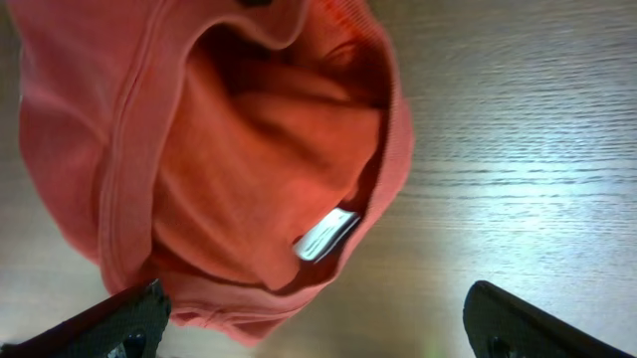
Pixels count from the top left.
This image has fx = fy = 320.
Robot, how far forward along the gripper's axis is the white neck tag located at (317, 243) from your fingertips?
0.059 meters from the fingertips.

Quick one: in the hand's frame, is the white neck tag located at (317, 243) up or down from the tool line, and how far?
The gripper should go 0.024 meters down.

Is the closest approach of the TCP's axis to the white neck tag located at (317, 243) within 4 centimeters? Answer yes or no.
yes

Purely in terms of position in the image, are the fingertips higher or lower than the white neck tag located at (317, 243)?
The fingertips are lower in the image.

